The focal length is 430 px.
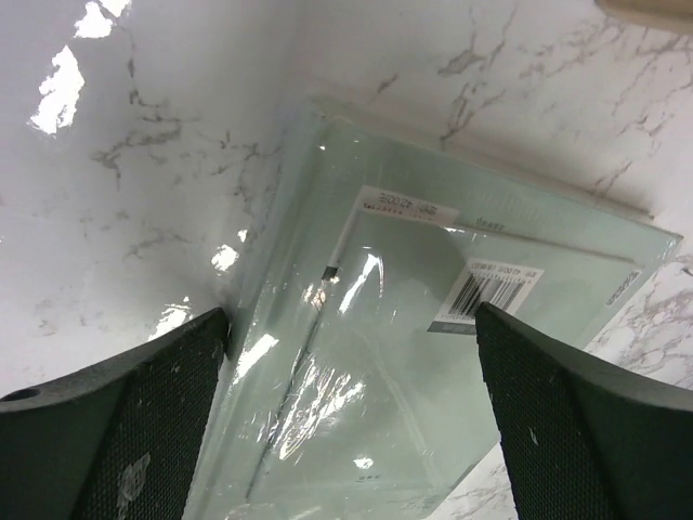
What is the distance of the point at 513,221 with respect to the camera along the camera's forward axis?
0.134m

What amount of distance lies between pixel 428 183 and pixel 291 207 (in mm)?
38

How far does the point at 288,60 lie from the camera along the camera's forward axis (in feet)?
0.350

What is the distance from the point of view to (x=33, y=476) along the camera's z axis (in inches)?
2.43

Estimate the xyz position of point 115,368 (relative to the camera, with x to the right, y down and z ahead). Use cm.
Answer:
(-5.1, 2.3, 9.1)

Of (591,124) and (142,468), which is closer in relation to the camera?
(142,468)

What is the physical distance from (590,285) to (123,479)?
6.41 inches

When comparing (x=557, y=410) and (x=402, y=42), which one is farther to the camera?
(x=402, y=42)

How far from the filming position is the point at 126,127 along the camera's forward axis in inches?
4.21

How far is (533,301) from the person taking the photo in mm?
158

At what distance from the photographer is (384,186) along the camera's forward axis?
4.54 inches

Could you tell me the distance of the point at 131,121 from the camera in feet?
0.350

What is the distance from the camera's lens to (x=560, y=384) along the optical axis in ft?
0.292

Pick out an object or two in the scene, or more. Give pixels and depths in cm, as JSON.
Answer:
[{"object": "barcode sticker", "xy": [489, 290], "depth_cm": 14.8}]

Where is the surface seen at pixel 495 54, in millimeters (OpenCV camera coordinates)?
(40, -58, 119)

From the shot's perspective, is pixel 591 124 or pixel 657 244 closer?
pixel 591 124

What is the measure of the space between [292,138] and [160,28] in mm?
40

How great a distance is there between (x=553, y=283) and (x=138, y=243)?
5.60 inches
